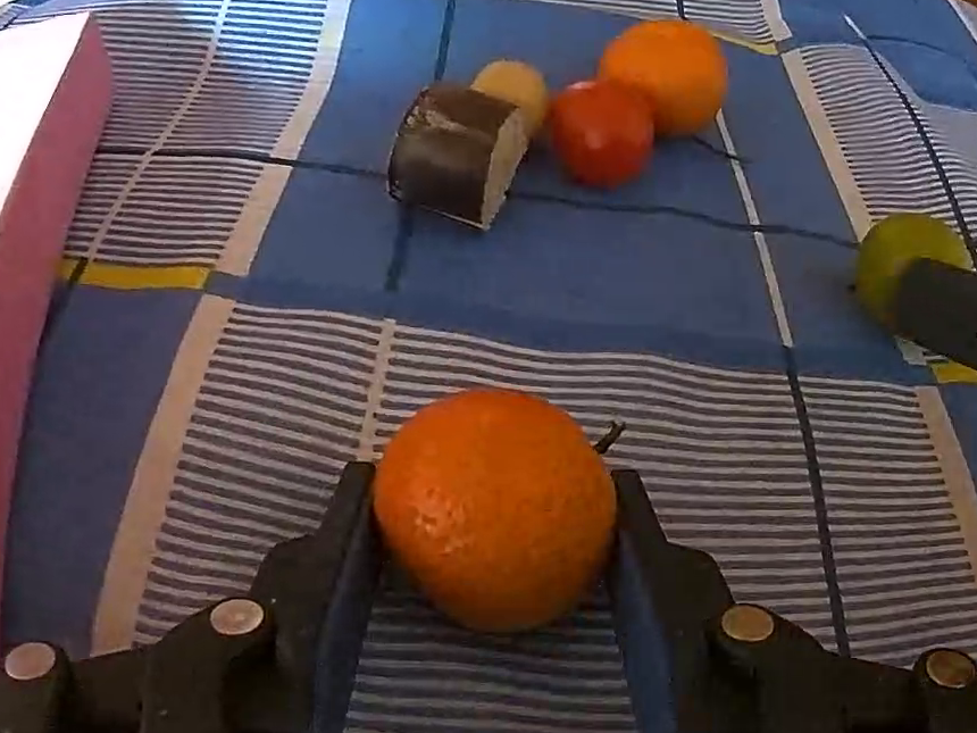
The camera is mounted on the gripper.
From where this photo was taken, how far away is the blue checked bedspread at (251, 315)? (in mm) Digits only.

145

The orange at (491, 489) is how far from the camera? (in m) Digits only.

0.093

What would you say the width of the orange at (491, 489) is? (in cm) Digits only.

3.2

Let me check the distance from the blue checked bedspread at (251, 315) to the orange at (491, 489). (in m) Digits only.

0.077

